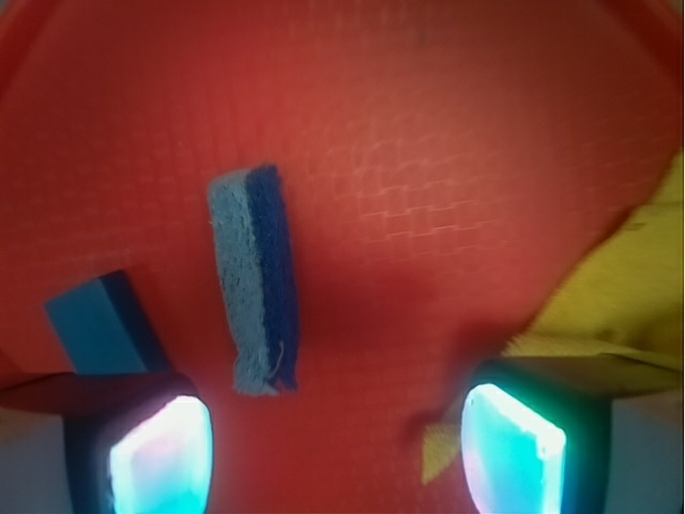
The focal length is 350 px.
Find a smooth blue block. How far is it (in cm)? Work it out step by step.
Position in the image: (101, 323)
Edge pixels: (68, 355), (145, 317)
Span in pixels = √((145 - 68)² + (355 - 317)²) = 86 px
Real span ≈ 3.0 cm
Depth = focal length · real span / span in pixels = 350 · 3.0 / 86 = 12.2 cm
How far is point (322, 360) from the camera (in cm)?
13.5
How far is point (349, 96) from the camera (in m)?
0.12
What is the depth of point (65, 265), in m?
0.14
